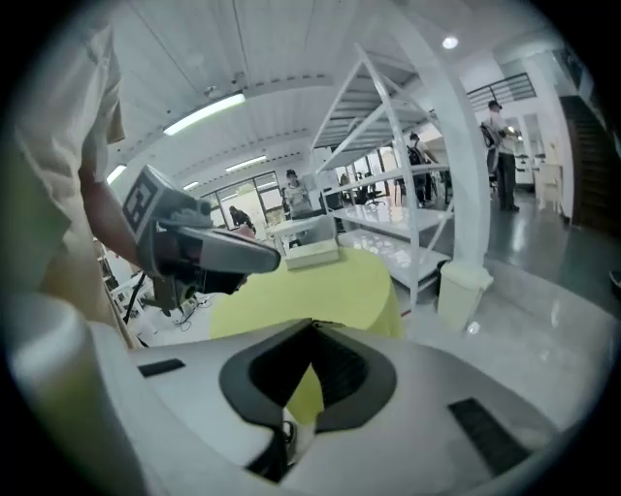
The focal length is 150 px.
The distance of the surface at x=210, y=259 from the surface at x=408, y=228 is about 116.6 centimetres.
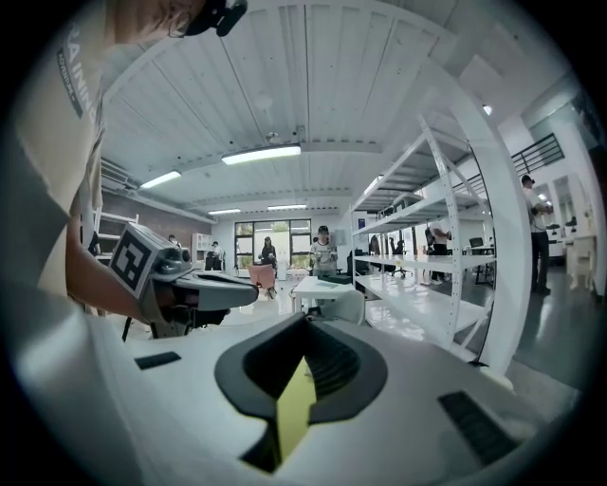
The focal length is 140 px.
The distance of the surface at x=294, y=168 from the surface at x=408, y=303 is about 300.5 centimetres.
